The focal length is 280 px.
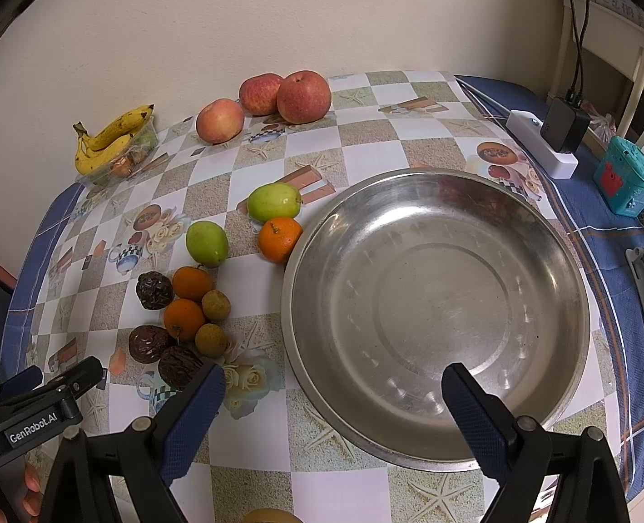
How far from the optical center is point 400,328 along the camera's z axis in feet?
0.650

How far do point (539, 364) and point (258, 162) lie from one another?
0.356 metres

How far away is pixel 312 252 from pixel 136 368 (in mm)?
208

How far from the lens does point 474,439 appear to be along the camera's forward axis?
0.068m

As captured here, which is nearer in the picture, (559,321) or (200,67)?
(559,321)

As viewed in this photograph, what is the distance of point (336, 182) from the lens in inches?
11.11

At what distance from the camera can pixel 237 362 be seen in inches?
8.13

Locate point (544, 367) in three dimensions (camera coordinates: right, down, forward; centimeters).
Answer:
(17.1, 7.7, 15.1)

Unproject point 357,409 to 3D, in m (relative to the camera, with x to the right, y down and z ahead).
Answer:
(0.023, 0.095, 0.160)

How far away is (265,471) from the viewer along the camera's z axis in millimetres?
156

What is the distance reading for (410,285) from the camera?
8.44 inches

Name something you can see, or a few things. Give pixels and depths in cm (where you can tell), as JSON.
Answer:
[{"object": "white power strip", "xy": [540, 145], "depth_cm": 25.4}, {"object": "blue-edged checkered tablecloth", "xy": [615, 267]}, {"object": "black plug-in adapter", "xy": [566, 124]}, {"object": "teal plastic toy box", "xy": [626, 181]}]

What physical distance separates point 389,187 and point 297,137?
169 mm

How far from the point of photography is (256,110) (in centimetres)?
39.2

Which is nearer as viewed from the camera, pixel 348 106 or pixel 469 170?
pixel 469 170

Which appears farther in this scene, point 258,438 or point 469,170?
point 469,170

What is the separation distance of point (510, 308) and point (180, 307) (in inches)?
10.67

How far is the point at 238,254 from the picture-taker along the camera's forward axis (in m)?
0.262
